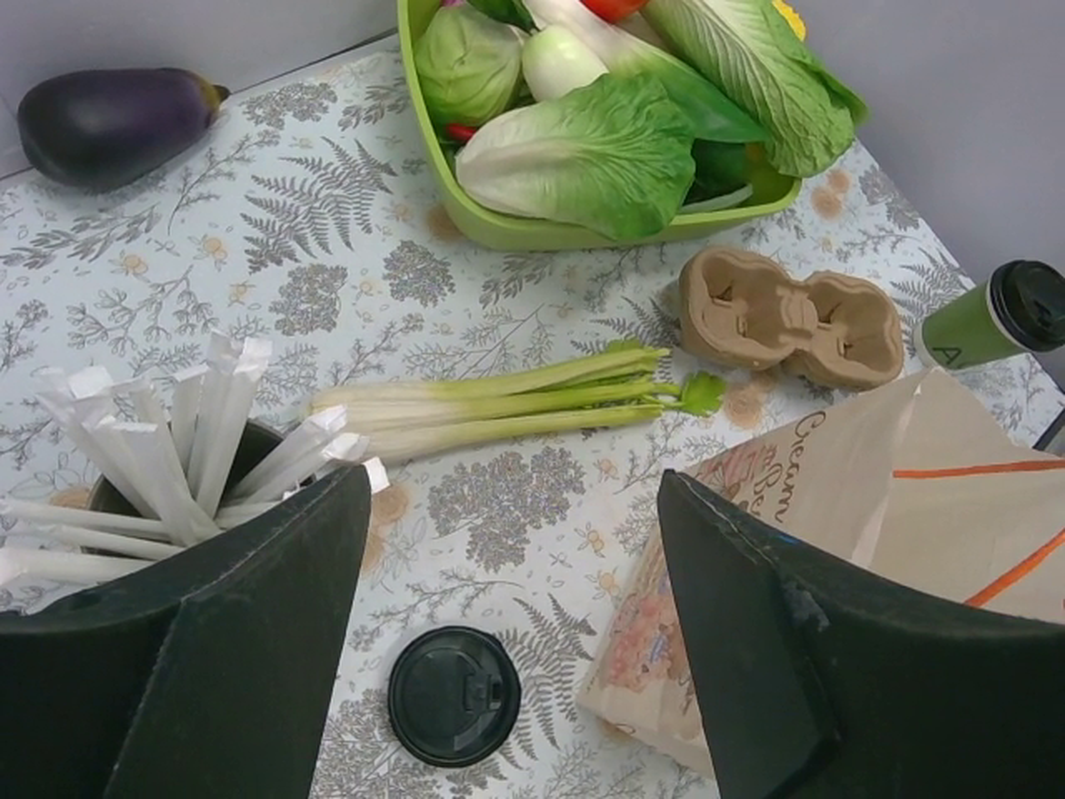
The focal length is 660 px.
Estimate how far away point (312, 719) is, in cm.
11.2
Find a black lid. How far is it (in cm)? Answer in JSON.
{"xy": [453, 683], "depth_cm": 46.0}
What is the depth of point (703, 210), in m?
0.56
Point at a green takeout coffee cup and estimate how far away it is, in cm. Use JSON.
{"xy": [1007, 317], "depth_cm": 58.6}
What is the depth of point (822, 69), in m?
0.55
